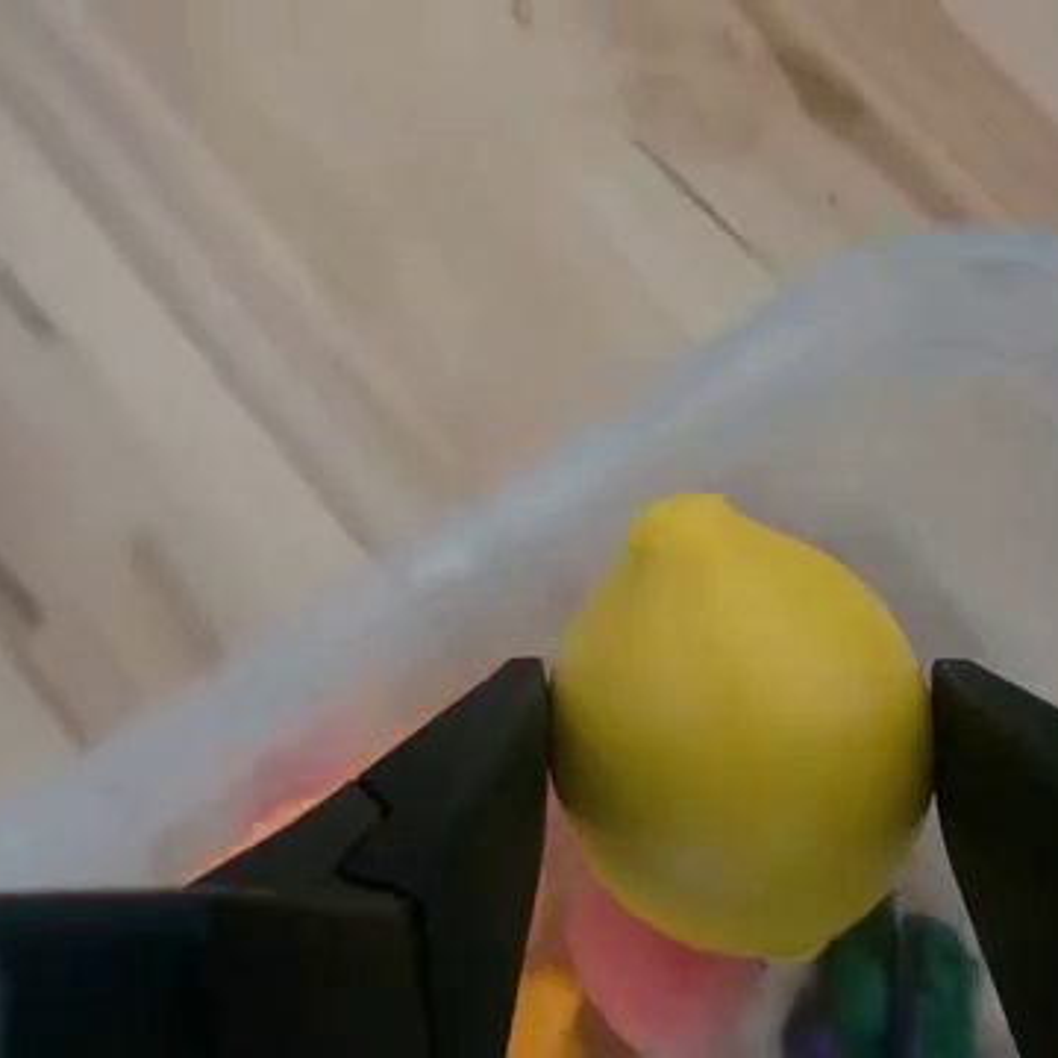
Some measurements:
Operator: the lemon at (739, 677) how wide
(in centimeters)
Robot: approx. 4.1 centimeters
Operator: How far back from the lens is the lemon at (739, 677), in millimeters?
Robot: approx. 91 millimeters
